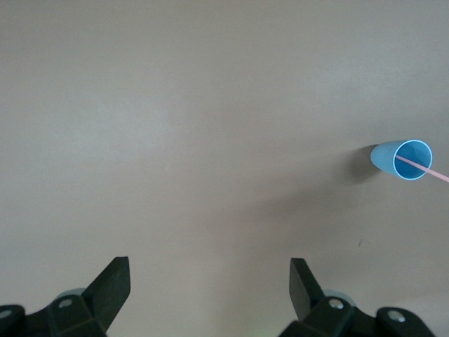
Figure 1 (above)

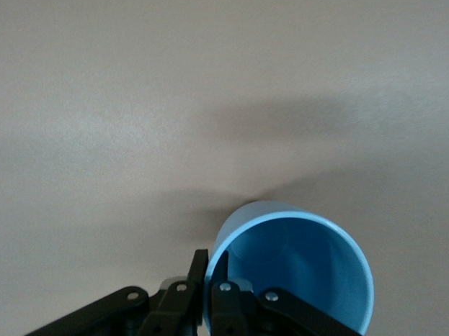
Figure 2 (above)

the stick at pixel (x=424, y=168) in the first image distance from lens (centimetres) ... 46.9
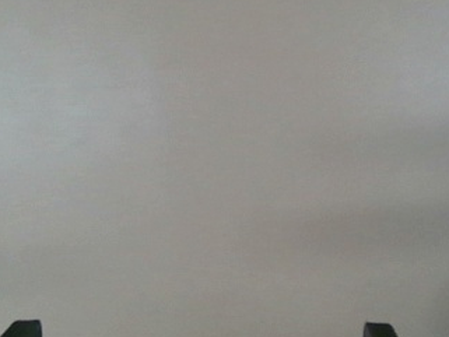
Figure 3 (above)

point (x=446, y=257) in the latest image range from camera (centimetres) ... 47.6
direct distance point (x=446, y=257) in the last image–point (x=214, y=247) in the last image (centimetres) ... 20.5
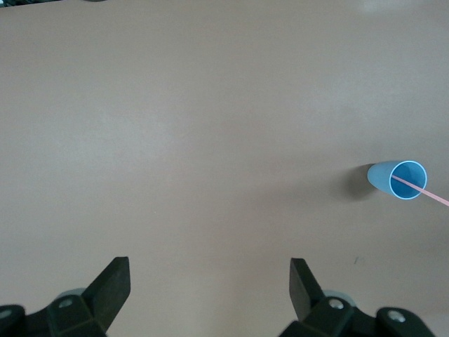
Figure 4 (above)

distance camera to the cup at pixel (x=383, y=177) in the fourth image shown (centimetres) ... 56.6
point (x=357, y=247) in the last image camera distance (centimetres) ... 65.6
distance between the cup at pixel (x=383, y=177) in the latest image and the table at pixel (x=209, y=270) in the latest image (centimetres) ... 44.1
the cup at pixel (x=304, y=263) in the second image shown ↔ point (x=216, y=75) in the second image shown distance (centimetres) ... 15.2
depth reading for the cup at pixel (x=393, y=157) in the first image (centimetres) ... 52.5
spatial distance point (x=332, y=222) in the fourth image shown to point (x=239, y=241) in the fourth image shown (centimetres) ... 22.8
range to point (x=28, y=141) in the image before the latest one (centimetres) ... 47.7
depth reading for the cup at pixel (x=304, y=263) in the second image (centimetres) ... 19.4
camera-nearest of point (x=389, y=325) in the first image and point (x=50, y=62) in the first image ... point (x=389, y=325) in the first image
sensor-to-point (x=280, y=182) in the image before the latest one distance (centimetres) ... 47.4
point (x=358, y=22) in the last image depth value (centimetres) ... 61.1
